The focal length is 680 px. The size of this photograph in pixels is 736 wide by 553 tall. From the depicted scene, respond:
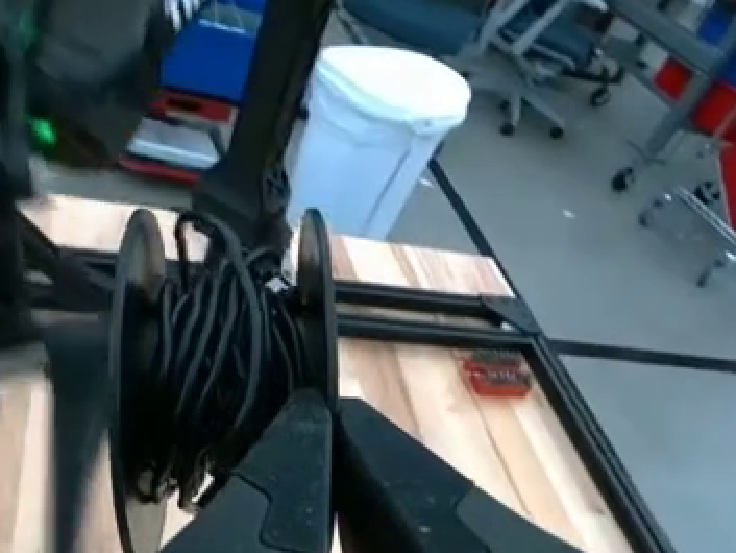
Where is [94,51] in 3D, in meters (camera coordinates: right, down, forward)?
(-0.121, -0.100, 0.287)

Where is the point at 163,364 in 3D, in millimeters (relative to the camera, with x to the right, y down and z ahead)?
(-36, 15, 115)

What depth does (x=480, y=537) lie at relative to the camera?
0.064 meters

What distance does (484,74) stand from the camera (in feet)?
12.365

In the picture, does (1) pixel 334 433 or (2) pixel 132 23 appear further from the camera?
(2) pixel 132 23

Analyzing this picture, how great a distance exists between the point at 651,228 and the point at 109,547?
10.717 feet

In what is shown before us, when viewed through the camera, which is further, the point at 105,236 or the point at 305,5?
the point at 105,236

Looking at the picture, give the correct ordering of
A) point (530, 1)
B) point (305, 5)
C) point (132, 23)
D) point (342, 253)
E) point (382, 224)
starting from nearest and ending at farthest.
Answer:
point (132, 23), point (305, 5), point (342, 253), point (382, 224), point (530, 1)

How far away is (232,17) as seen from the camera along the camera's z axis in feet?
6.421

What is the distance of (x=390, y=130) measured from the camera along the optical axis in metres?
1.763

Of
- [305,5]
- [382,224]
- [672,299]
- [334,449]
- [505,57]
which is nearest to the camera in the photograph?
[334,449]

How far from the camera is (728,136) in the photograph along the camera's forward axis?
127.63 inches

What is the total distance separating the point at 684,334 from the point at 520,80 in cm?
177.8

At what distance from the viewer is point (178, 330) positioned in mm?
117

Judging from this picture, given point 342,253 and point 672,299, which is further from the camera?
point 672,299

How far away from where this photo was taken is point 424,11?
2.778 meters

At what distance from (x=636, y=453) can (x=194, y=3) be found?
2025 mm

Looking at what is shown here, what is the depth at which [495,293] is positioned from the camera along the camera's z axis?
89.9 centimetres

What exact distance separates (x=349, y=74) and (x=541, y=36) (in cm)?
210.5

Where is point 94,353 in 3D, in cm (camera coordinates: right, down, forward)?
(-8.7, 2.4, 20.4)

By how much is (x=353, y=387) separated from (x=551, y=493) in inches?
8.32

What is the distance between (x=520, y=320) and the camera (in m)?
0.835
